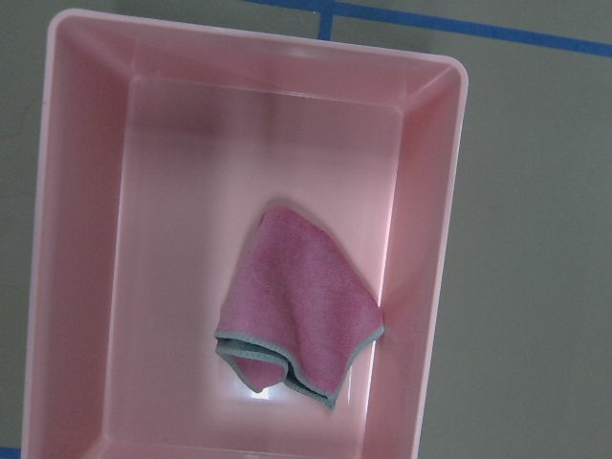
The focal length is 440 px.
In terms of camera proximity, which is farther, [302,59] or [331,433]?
[331,433]

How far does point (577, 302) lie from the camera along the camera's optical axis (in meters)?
0.383

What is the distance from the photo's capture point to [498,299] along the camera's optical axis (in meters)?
0.379

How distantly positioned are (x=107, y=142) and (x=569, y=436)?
0.460 metres

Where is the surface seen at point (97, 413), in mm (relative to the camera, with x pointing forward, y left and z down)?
(358, 170, 151)

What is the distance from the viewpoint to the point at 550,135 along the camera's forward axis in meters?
0.369

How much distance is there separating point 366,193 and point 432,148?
0.082 metres

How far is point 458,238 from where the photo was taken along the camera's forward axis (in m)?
0.373

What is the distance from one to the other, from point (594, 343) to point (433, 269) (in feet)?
0.719

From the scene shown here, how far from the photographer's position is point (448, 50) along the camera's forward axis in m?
0.360

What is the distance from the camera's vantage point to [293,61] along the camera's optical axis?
0.949 feet

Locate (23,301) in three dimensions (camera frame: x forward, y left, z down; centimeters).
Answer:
(36.2, 23.3, 6.0)

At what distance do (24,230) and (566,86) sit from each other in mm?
461

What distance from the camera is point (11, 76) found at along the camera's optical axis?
34.8 centimetres

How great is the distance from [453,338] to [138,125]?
1.036 ft

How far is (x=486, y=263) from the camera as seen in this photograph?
1.234 feet

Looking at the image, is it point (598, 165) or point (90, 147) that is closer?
point (90, 147)

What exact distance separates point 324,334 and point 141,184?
0.630ft

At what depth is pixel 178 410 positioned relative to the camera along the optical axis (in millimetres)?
372

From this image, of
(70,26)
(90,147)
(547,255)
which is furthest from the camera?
(547,255)

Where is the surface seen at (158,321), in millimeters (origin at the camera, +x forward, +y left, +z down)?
(365, 123, 77)

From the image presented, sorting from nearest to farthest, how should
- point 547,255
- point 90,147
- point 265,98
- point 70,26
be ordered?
1. point 70,26
2. point 90,147
3. point 265,98
4. point 547,255

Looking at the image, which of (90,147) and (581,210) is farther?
(581,210)
